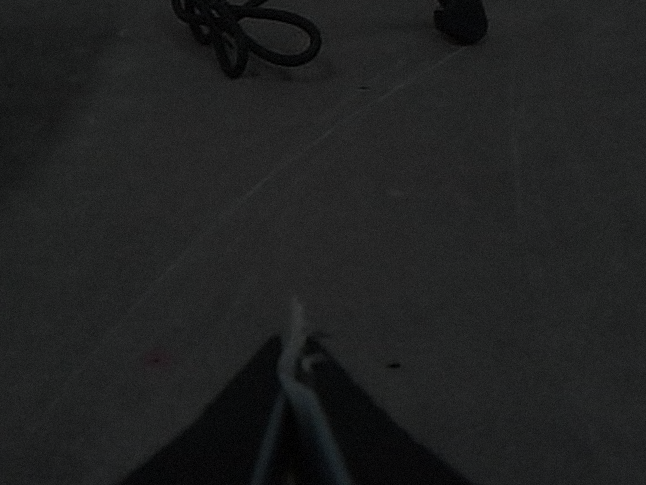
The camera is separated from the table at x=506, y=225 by 365 millimeters.
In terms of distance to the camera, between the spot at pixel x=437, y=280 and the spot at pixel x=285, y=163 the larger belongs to the spot at pixel x=285, y=163.
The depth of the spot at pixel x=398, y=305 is 318 millimeters.
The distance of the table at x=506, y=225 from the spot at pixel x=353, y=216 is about 71 millimeters.
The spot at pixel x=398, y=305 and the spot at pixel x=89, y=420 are 127 millimeters apart.
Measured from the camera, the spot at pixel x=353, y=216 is 368 millimeters away.
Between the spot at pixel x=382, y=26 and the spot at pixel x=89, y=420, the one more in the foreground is the spot at pixel x=89, y=420.
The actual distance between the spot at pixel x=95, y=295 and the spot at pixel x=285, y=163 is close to 132 millimeters.
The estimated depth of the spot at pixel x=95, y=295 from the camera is 318 millimeters.
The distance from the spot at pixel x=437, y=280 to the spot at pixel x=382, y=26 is 293 millimeters.
